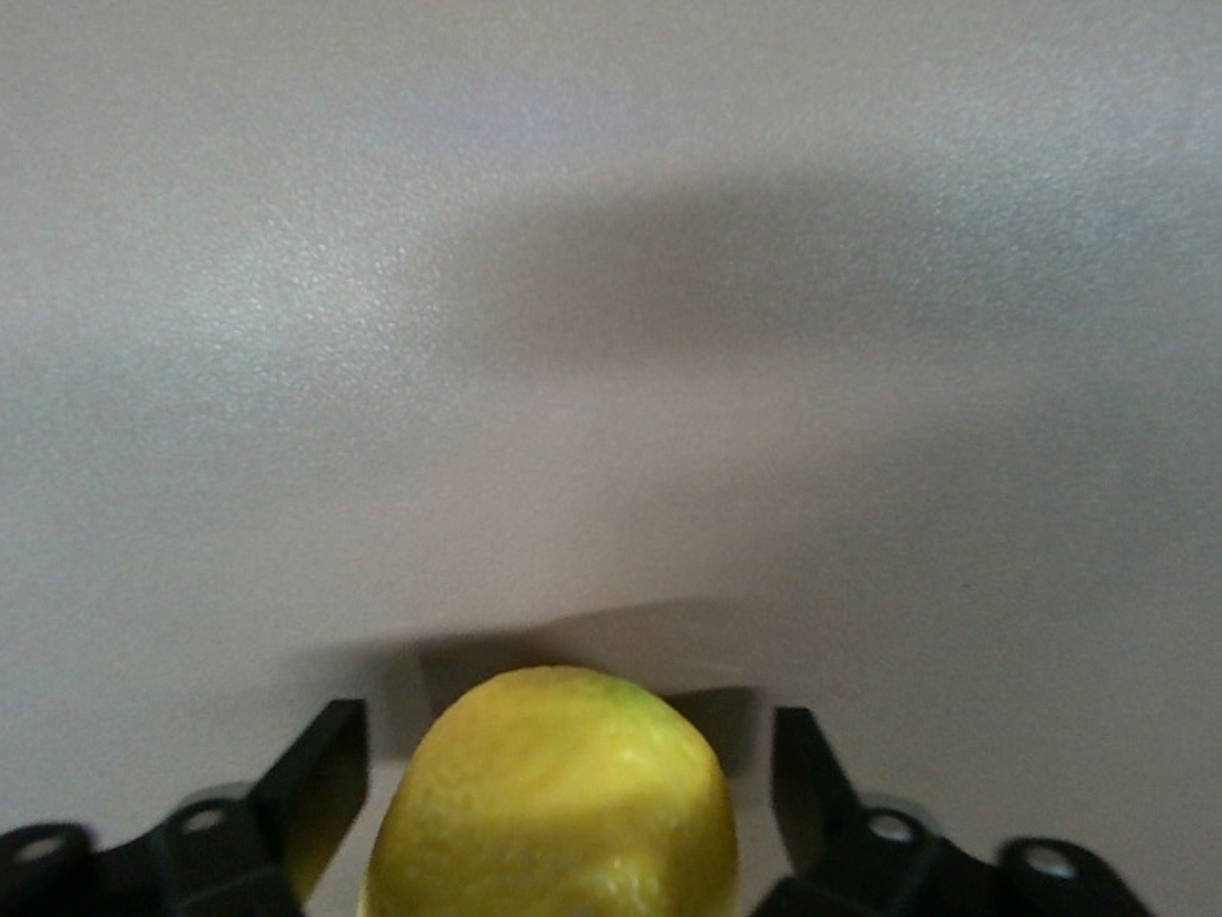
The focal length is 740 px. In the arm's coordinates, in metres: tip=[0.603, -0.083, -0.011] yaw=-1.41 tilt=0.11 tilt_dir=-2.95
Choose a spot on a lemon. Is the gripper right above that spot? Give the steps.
Lemon: at (554, 824)
Going straight down, the gripper lands at: (570, 746)
Gap right in the image ≈ 0.002 m
Gap up in the image ≈ 0.026 m, after correcting for the viewing angle (in raw pixels, the point is below the landing spot)
Image right, in the arm's axes = (cos(yaw), sin(yaw)) = (cos(-1.41), sin(-1.41)) = (0.160, -0.987)
Image up, in the arm's axes = (-sin(yaw), cos(yaw)) = (0.987, 0.160)
Move = gap right · image right + gap up · image up = 0.002 · (0.160, -0.987) + 0.026 · (0.987, 0.160) = (0.026, 0.002) m
Target = tip + move = (0.603, -0.083) + (0.026, 0.002) = (0.629, -0.081) m
Length of the move = √(0.026² + 0.002²) = 0.026 m
Lined up (within 0.02 m)? 0.026 ≥ 0.02, so no
